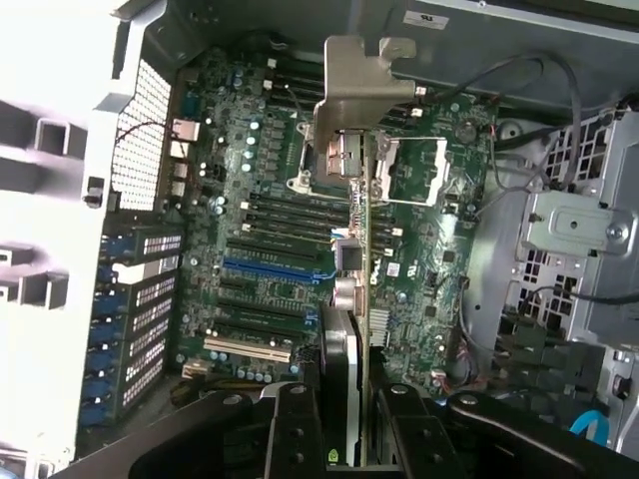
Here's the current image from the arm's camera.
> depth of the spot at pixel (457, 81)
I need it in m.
0.370
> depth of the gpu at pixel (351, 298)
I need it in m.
0.150
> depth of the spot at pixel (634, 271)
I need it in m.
0.323
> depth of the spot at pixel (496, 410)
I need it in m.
0.096
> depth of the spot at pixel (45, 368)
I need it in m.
0.414
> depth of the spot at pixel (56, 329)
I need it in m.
0.413
